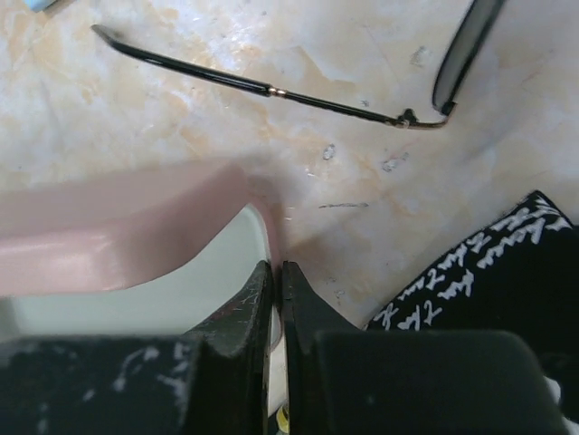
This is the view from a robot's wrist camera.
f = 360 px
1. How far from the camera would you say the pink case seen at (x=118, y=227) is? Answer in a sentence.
In this image, the depth of the pink case seen at (x=118, y=227) is roughly 7 cm.
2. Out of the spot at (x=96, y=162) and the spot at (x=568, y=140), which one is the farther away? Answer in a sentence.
Between the spot at (x=96, y=162) and the spot at (x=568, y=140), the greater distance from the camera belongs to the spot at (x=96, y=162).
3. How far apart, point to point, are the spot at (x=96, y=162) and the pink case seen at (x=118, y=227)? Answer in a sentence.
Measured in 3D, the distance from the spot at (x=96, y=162) to the pink case seen at (x=118, y=227) is 11 cm.
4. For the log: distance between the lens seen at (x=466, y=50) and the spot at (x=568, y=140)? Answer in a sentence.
The spot at (x=568, y=140) lies at a distance from the lens seen at (x=466, y=50) of about 5 cm.
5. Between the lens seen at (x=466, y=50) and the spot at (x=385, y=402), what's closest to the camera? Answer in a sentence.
Between the lens seen at (x=466, y=50) and the spot at (x=385, y=402), the one closer to the camera is the spot at (x=385, y=402).
